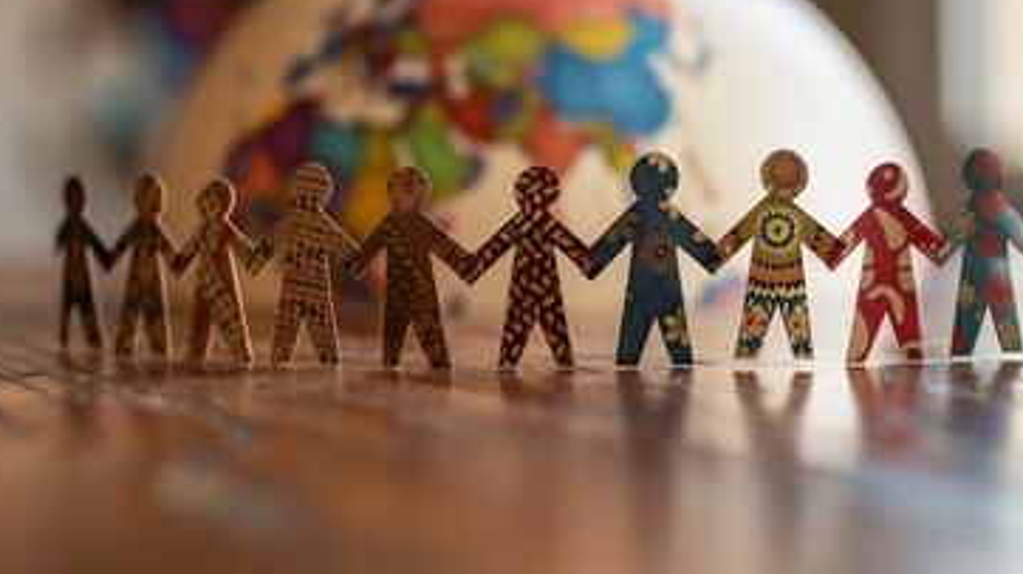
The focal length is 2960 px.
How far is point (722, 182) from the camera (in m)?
1.276
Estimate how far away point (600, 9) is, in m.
1.317
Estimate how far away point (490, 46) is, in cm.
130.0
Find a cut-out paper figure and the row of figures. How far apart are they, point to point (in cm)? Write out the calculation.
Cut-out paper figure: at (654, 261), depth ~ 92.8 cm
Row of figures: at (659, 261), depth ~ 92.9 cm
Difference in the image plane ~ 0.2 cm
Depth difference = 92.9 - 92.8 = 0.1 cm
Distance = sqrt(difference in the image plane**2 + depth difference**2) = sqrt(0.2**2 + 0.1**2) = 0.2 cm
